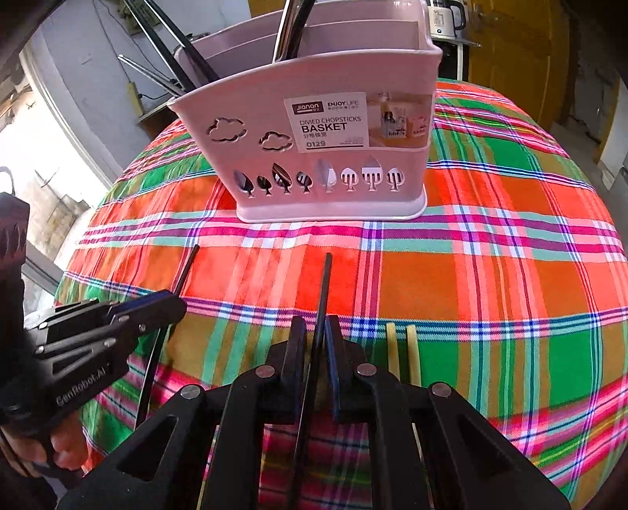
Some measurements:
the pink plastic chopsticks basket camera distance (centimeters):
10.7
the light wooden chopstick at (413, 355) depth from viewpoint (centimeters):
10.6
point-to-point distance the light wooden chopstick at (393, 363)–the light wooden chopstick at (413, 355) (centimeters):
1.1
